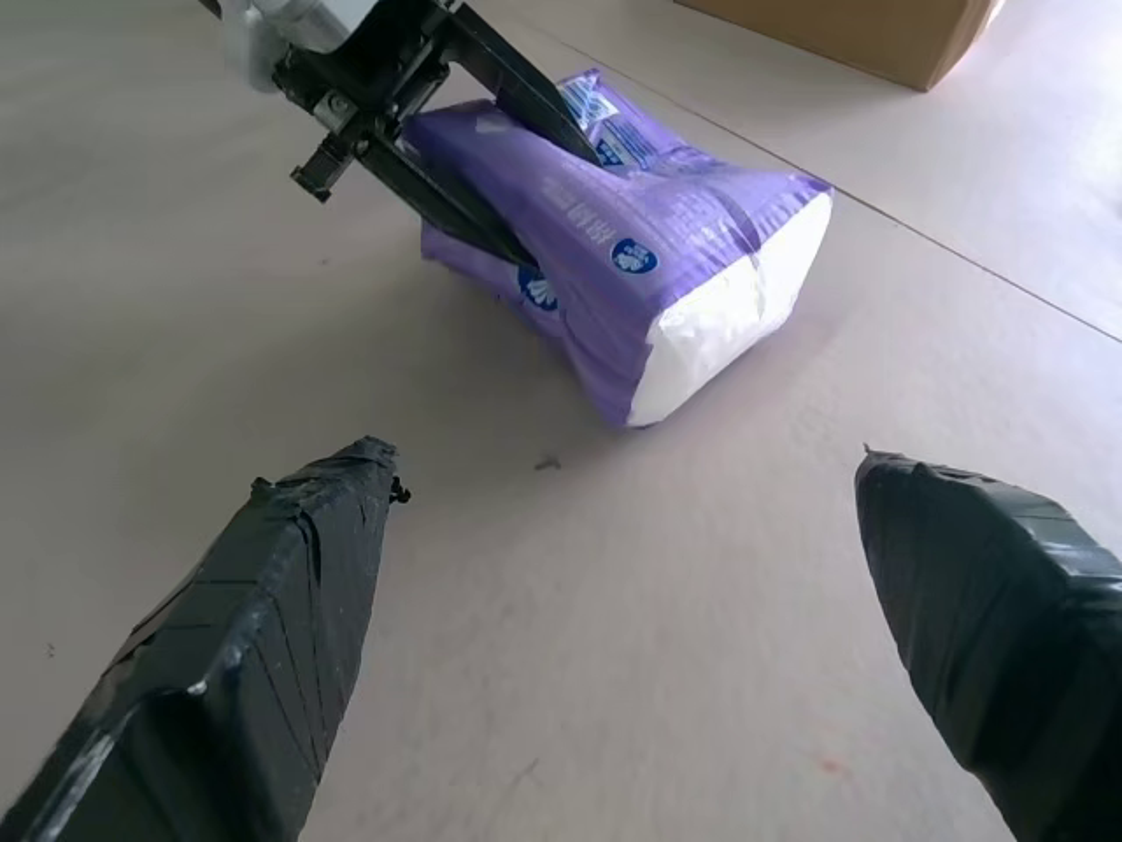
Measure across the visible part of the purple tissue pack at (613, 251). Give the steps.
True span ~ 12.2 cm
Endpoints: (422, 157), (773, 330)
Apparent span = sqrt((773 - 422)**2 + (330 - 157)**2) = 391 px
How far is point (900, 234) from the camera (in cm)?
28.3
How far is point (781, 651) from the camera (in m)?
0.182
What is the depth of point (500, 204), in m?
0.209
